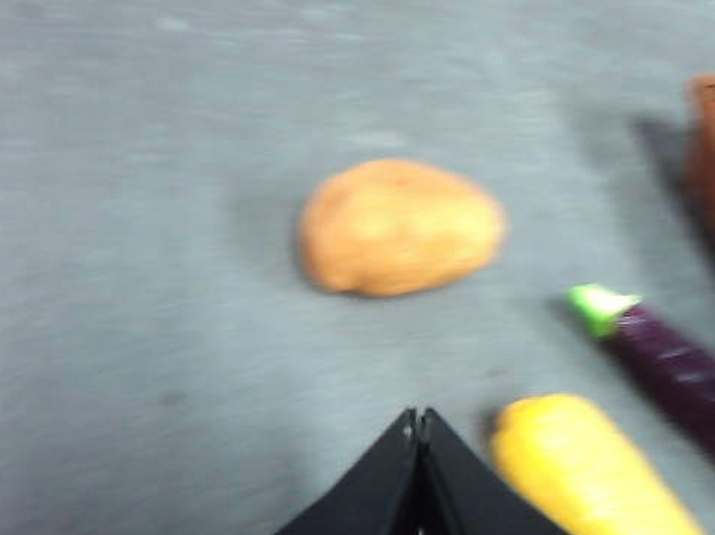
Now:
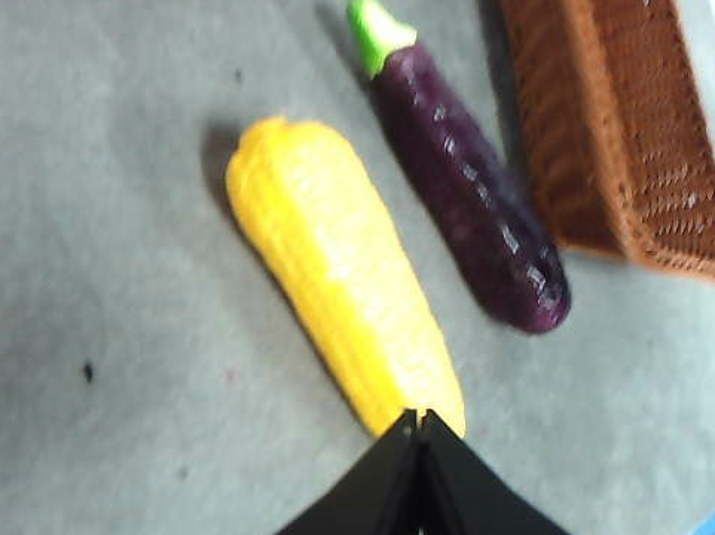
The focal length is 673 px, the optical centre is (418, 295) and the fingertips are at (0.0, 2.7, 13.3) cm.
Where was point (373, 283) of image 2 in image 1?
[634, 518]
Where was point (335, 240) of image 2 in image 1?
[586, 485]
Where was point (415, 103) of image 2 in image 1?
[645, 351]
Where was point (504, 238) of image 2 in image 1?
out of view
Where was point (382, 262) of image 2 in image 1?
[639, 497]
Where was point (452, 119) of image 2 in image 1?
[684, 355]
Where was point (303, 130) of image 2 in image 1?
[550, 400]
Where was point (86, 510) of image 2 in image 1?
out of view
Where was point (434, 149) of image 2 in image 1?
[673, 383]
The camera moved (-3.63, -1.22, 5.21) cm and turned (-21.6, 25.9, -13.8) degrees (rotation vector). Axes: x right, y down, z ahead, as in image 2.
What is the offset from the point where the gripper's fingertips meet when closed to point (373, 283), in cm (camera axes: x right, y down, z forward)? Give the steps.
Same point in image 1: (634, 518)
Lens distortion: small
Without the rotation = (634, 518) rotated by (21.6, -25.9, 13.8) degrees = (294, 258)
Shift in x = 294 - 373 = -79 px
Pixels from centre = 294 - 418 = -124 px
Depth = (focal length · move right - pixels from centre · move ahead) / shift = (673 · (-3.63) - (-124) · 5.21) / (-79) = (-2442.99 - (-646.04)) / (-79) = -1796.95 / (-79) = 22.7 cm
Right of the camera = (x - centre x) · depth / focal length = (373 - 418) · 22.7 / 673 = -1.5 cm
Down from the camera = (y - centre y) · depth / focal length = (283 - 295) · 22.7 / 673 = -0.4 cm
Offset = (right, down, depth) - fingertips = (-1.5, -0.4, 22.7) - (0.0, 2.7, 13.3) = (-1.5, -3.1, 9.4) cm
Is that point where the fingertips would close? no
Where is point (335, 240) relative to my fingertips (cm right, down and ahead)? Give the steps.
Same point in image 1: (586, 485)
Lens distortion: small
Without the rotation = (586, 485) rotated by (21.6, -25.9, 13.8) degrees = (257, 221)
Shift in x = 257 - 335 = -78 px
Pixels from centre = 257 - 418 = -161 px
Depth = (focal length · move right - pixels from centre · move ahead) / shift = (673 · (-3.63) - (-161) · 5.21) / (-78) = (-2442.99 - (-838.81)) / (-78) = -1604.18 / (-78) = 20.6 cm
Right of the camera = (x - centre x) · depth / focal length = (335 - 418) · 20.6 / 673 = -2.5 cm
Down from the camera = (y - centre y) · depth / focal length = (240 - 295) · 20.6 / 673 = -1.7 cm
Offset = (right, down, depth) - fingertips = (-2.5, -1.7, 20.6) - (0.0, 2.7, 13.3) = (-2.5, -4.4, 7.3) cm
Is that point where the fingertips would close? no
